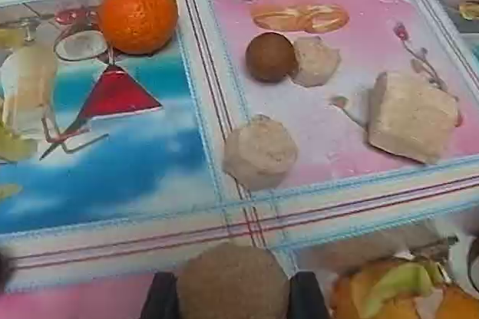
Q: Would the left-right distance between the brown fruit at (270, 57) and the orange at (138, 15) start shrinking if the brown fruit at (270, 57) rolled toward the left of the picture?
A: yes
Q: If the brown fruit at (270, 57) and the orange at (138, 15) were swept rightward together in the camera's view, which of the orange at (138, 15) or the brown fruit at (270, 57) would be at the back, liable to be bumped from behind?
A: the orange
